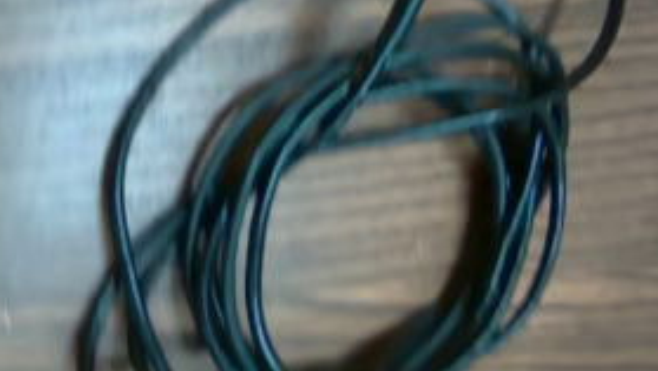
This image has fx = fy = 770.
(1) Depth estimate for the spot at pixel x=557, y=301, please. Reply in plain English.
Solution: Around 11.5 inches.
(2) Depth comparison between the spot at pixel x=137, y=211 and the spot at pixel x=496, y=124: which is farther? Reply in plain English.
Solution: The spot at pixel x=496, y=124, it's more distant.
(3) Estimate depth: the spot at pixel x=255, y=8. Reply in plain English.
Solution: Estimated at 9.3 inches.
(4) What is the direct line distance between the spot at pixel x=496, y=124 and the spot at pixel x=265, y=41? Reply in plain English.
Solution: About 3.4 inches.
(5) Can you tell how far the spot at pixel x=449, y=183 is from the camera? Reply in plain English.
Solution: It's about 10.7 inches away.
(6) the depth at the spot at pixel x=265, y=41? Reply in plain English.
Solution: 9.4 inches or so.
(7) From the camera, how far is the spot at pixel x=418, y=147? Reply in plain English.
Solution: I'd say 10.4 inches.
